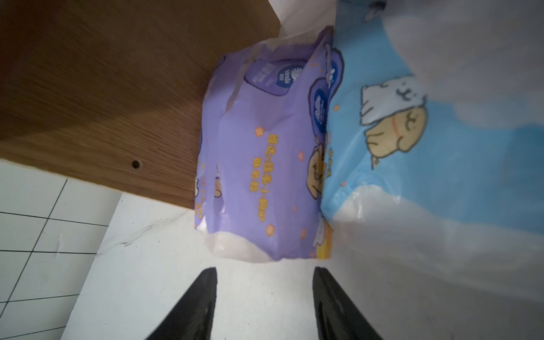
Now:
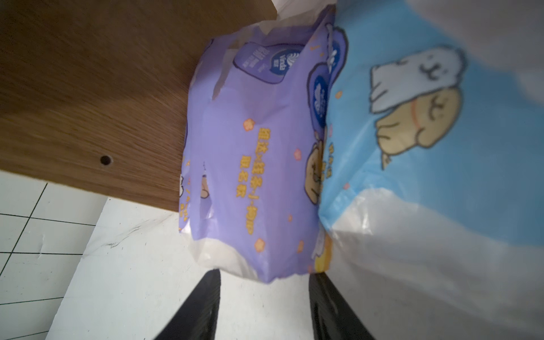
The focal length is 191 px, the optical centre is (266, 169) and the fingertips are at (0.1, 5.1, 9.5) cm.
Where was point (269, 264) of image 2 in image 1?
[278, 245]
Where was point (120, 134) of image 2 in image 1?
[147, 141]
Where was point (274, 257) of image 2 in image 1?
[282, 240]
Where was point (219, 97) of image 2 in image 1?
[233, 109]
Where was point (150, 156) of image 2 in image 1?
[172, 160]
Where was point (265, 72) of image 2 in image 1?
[272, 85]
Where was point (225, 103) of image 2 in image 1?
[238, 114]
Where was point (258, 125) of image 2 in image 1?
[267, 132]
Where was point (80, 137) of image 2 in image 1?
[116, 145]
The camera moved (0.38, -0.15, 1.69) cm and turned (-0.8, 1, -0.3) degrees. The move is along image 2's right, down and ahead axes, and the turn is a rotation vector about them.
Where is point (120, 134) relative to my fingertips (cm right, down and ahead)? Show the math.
Match in image 1: (147, 141)
Lens distortion: small
With the camera's turn undone = (147, 141) rotated by (0.8, -1, 0.3) degrees = (142, 137)
Parallax in x = 142 - 120 = 22 px
Pixels from centre = 142 - 266 = -124 px
Depth = (focal length · move right - pixels from centre · move ahead) / parallax = (191 · 0.38 - (-124) · 1.69) / 22 = (72.58 - (-209.56)) / 22 = 282.14 / 22 = 12.8 cm
Right of the camera ≈ -9.8 cm
Down from the camera ≈ -2.2 cm
Offset = (right, down, depth) - fingertips = (-9.8, -2.2, 12.8) - (0.1, 5.1, 9.5) = (-9.9, -7.3, 3.3) cm
Between the fingers? no
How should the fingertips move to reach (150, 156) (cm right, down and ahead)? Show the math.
Match in image 1: (172, 160)
Lens distortion: small
With the camera's turn undone = (172, 160) rotated by (0.8, -1, 0.3) degrees = (168, 157)
Parallax in x = 168 - 150 = 18 px
Pixels from centre = 168 - 266 = -98 px
Depth = (focal length · move right - pixels from centre · move ahead) / parallax = (191 · 0.38 - (-98) · 1.69) / 18 = (72.58 - (-165.62)) / 18 = 238.2 / 18 = 13.2 cm
Right of the camera = (x - centre x) · depth / focal length = (150 - 266) · 13.2 / 191 = -8.0 cm
Down from the camera = (y - centre y) · depth / focal length = (156 - 169) · 13.2 / 191 = -0.9 cm
Offset = (right, down, depth) - fingertips = (-8.0, -0.9, 13.2) - (0.1, 5.1, 9.5) = (-8.1, -6.0, 3.7) cm
Between the fingers? no
